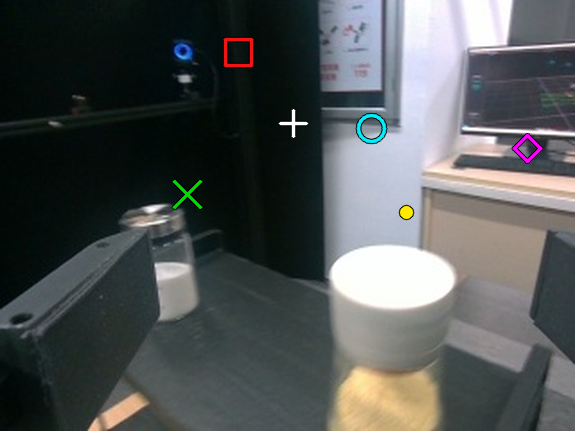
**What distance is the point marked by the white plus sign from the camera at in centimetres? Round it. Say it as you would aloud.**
One hundred seventy-two centimetres.

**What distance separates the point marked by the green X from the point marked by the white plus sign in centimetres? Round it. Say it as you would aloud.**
Fifty-five centimetres.

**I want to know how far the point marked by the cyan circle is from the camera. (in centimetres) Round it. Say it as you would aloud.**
One hundred sixty-seven centimetres.

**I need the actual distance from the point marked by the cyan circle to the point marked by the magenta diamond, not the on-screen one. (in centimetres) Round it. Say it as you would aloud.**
Seventy-one centimetres.

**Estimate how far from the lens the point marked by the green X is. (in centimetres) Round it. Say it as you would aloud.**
One hundred sixty-two centimetres.

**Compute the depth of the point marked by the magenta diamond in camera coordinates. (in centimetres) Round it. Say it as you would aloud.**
One hundred sixty-seven centimetres.

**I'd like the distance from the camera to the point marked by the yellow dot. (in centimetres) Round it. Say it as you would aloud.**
One hundred sixty-nine centimetres.

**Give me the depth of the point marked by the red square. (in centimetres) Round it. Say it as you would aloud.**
One hundred fifty-seven centimetres.

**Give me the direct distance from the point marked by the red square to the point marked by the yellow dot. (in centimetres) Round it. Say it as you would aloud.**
Ninety-seven centimetres.

